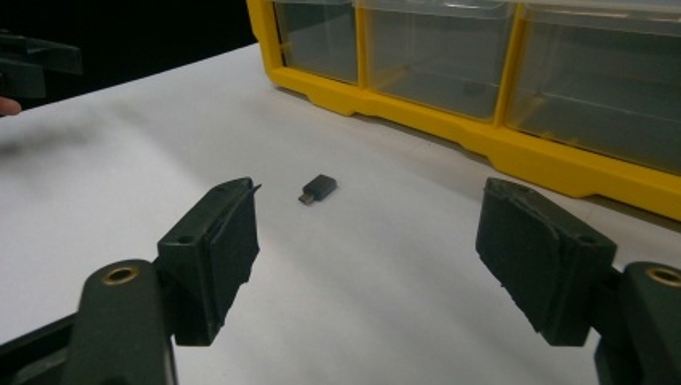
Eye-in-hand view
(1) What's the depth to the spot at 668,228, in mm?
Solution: 181 mm
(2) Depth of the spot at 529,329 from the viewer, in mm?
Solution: 145 mm
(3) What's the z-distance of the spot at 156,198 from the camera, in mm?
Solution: 243 mm
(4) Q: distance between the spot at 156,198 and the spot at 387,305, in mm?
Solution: 178 mm
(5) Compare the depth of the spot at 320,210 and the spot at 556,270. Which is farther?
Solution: The spot at 320,210
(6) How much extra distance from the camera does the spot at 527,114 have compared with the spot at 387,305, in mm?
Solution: 53 mm
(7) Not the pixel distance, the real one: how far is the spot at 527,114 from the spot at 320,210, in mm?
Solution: 141 mm
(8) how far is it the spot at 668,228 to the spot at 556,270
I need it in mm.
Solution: 165 mm
